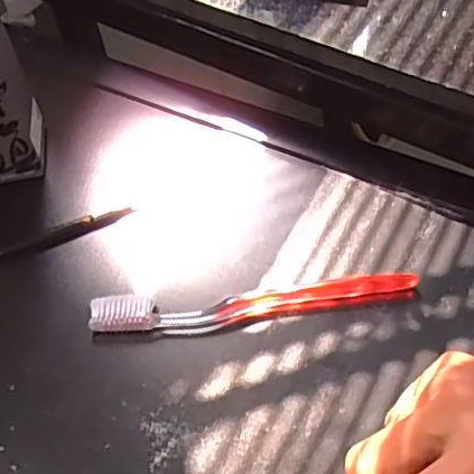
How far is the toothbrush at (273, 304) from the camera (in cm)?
37.2
